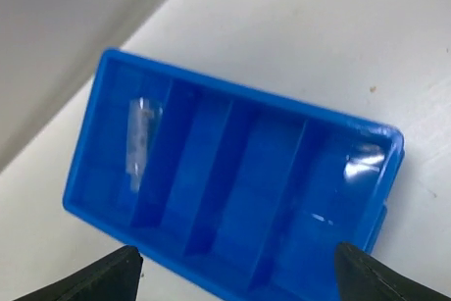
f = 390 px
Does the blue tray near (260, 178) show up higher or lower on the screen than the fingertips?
Higher
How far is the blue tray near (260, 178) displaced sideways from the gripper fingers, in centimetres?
Right 1.8 cm
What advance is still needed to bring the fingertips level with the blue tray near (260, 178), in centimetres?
21.9 cm
